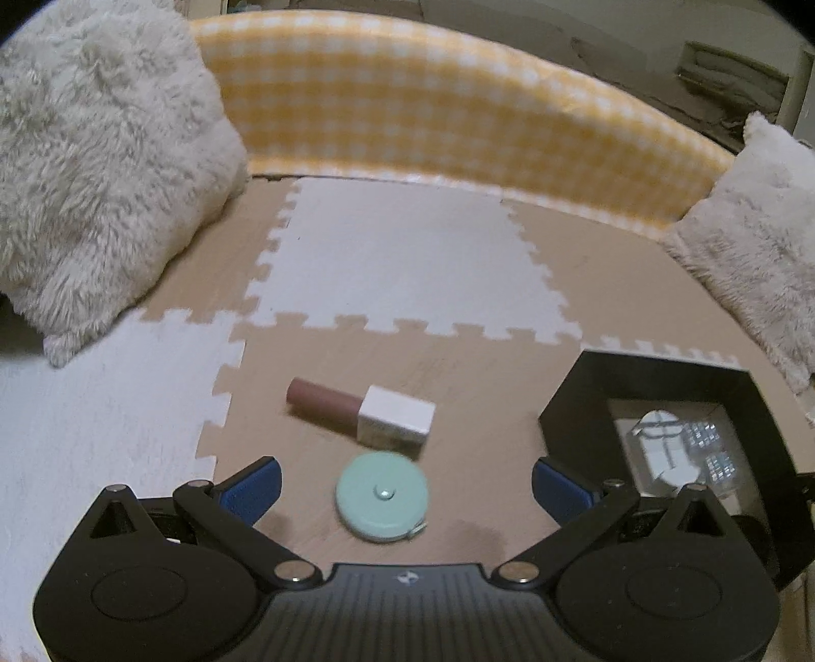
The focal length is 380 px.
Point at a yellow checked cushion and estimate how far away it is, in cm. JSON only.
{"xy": [324, 92], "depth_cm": 36.4}
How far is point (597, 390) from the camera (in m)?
0.185
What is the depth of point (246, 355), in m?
0.252
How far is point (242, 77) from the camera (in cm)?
32.8
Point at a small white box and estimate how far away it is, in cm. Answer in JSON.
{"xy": [391, 417], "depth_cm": 20.2}
